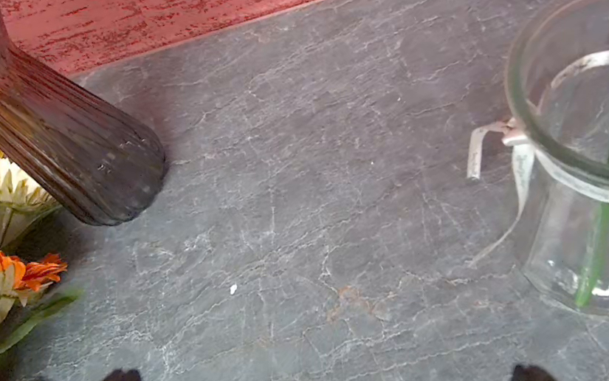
If I'm looking through this camera, how far away is point (136, 131)? Report lengths in centimetres.
46

Between point (446, 49) and point (599, 40), which is further from where the shot was taken?
point (446, 49)

what is distance of point (56, 184) to the camera
Report lengths in centimetres.
43

Looking at this photo, what's the depth of point (410, 145)? Report lengths in centimetres.
42

quick q: point (131, 34) under 40 cm from the cam? Write 1 for yes and 0 for no.
0

i need the depth for point (98, 16)
Report lengths in centimetres.
57

